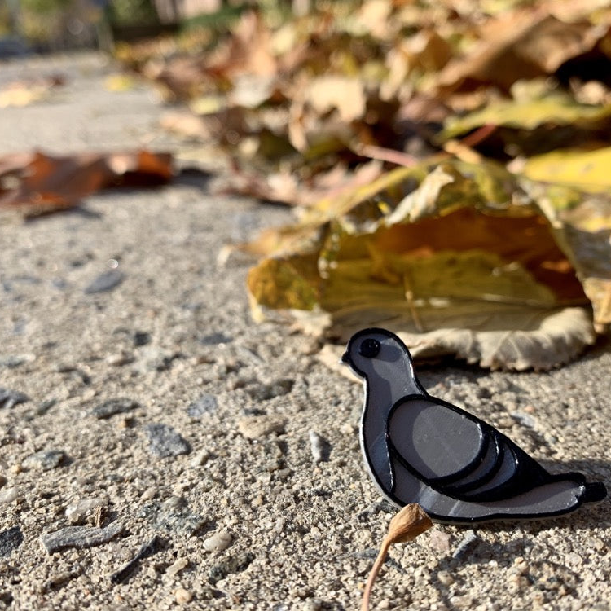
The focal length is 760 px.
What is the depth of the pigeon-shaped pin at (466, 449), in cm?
12.2
